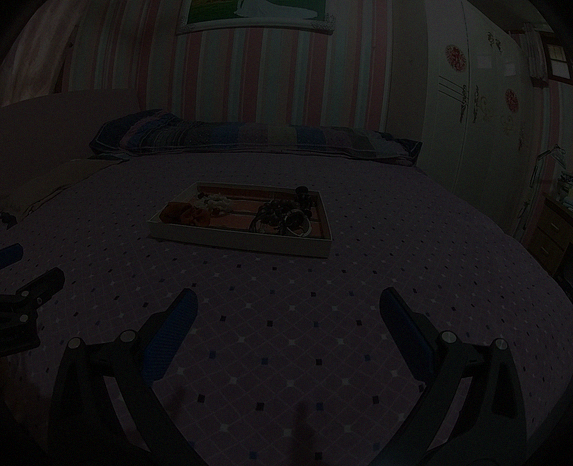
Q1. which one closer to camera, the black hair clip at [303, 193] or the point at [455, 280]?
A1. point at [455, 280]

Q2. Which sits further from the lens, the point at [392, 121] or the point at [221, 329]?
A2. point at [392, 121]

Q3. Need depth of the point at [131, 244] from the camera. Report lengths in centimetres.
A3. 33.8

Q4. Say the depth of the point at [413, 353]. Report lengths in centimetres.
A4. 6.3

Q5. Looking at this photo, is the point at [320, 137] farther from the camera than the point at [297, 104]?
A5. No.

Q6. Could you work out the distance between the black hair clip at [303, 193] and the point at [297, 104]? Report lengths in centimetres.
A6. 142.1

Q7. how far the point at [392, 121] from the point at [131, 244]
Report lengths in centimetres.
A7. 189.8

